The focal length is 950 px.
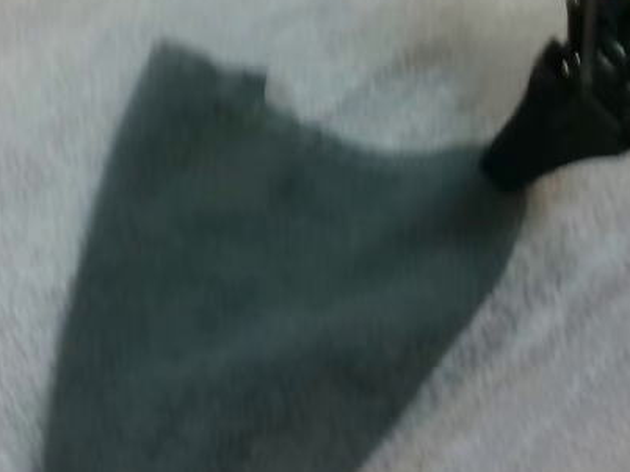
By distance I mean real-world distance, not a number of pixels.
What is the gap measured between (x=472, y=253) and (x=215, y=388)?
4.89 inches

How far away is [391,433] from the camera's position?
0.358 metres

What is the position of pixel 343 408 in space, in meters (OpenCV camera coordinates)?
(0.011, 0.066, 0.362)

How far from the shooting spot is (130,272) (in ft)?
1.258

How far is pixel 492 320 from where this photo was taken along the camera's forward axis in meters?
0.390

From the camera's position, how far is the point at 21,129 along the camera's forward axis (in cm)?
41.5

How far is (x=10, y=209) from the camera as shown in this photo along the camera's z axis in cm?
39.3

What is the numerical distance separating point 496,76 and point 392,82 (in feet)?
0.171

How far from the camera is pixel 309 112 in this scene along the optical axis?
17.22 inches

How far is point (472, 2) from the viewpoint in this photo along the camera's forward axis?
0.488m

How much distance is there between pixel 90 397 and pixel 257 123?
14.5 cm

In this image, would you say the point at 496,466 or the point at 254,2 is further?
the point at 254,2

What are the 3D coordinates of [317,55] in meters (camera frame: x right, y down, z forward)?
(0.001, -0.086, 0.456)

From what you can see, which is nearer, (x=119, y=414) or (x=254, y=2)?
(x=119, y=414)

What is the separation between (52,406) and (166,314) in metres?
0.054

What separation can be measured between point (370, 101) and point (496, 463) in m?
0.178

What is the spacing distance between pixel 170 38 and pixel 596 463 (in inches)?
10.47

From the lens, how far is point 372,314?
384 millimetres

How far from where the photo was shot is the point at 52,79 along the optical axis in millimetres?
431

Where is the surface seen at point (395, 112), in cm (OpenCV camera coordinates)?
(3.7, -5.7, 44.3)
